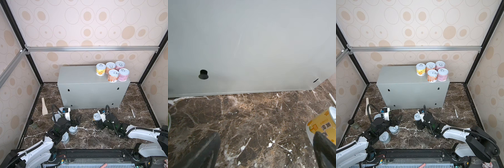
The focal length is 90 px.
Centering the tool tip on the yellow can at pixel 321,126 calls for a sideways translation of 10.7 cm to the right.
Looking down the gripper's axis, the fingertips are behind the yellow can at pixel 321,126 by 6.2 cm.
